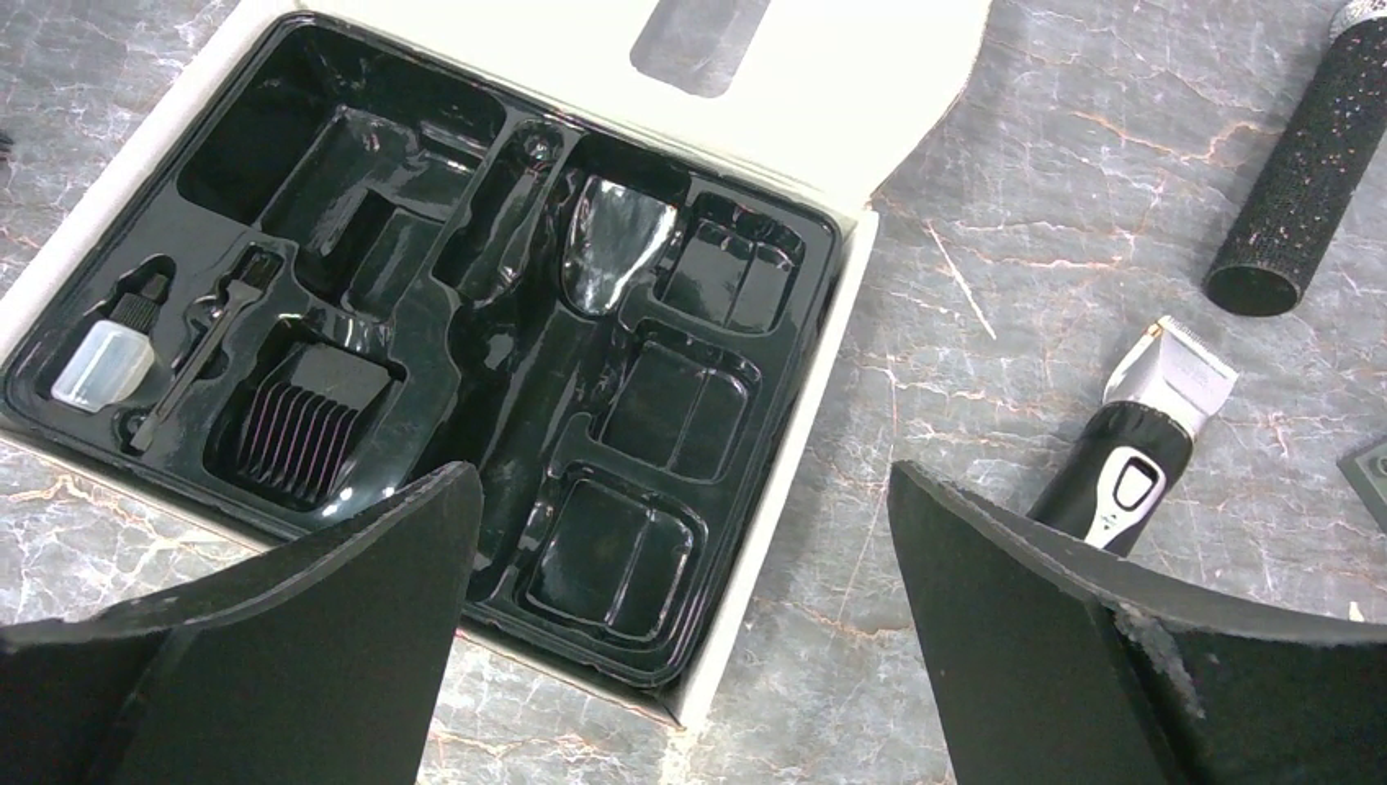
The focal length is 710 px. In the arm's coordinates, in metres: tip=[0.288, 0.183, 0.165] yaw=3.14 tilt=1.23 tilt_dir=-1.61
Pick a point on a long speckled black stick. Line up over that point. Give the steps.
Long speckled black stick: at (1268, 257)
Going straight down, the gripper lands at: (659, 542)
Gap right in the image ≈ 0.285 m
Gap up in the image ≈ 0.136 m
Image right, in the arm's axes = (cos(yaw), sin(yaw)) = (cos(3.14), sin(3.14)) = (-1.000, 0.002)
Image up, in the arm's axes = (-sin(yaw), cos(yaw)) = (-0.002, -1.000)
Move = gap right × image right + gap up × image up = 0.285 × (-1.000, 0.002) + 0.136 × (-0.002, -1.000) = (-0.285, -0.135) m
New position = tip + move = (0.288, 0.183) + (-0.285, -0.135) = (0.003, 0.048) m
Distance to move = √((-0.285)² + (-0.135)²) = 0.315 m
Already lined up (within 0.02 m)? 0.315 ≥ 0.02, so no
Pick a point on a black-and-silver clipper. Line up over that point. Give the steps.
Black-and-silver clipper: at (1168, 388)
Going straight down, the gripper lands at: (659, 542)
Gap right in the image ≈ 0.217 m
Gap up in the image ≈ 0.068 m
Image right, in the arm's axes = (cos(yaw), sin(yaw)) = (cos(3.14), sin(3.14)) = (-1.000, 0.002)
Image up, in the arm's axes = (-sin(yaw), cos(yaw)) = (-0.002, -1.000)
Move = gap right × image right + gap up × image up = 0.217 × (-1.000, 0.002) + 0.068 × (-0.002, -1.000) = (-0.217, -0.068) m
New position = tip + move = (0.288, 0.183) + (-0.217, -0.068) = (0.071, 0.115) m
Distance to move = √((-0.217)² + (-0.068)²) = 0.227 m
Already lined up (within 0.02 m)? 0.227 ≥ 0.02, so no
